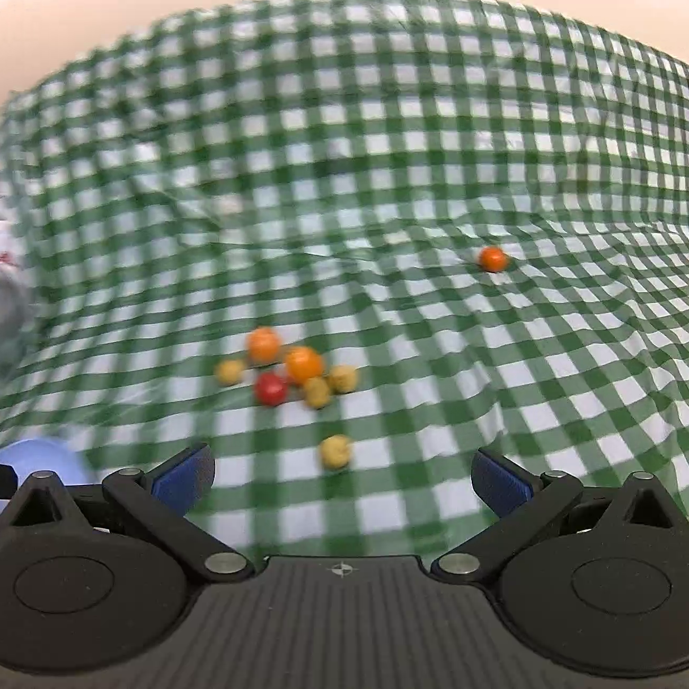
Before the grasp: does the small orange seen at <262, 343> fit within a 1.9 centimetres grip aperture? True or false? False.
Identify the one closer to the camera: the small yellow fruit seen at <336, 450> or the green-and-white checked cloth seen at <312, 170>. The small yellow fruit.
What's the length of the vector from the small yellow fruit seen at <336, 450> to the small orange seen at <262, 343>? About 15.2 centimetres.
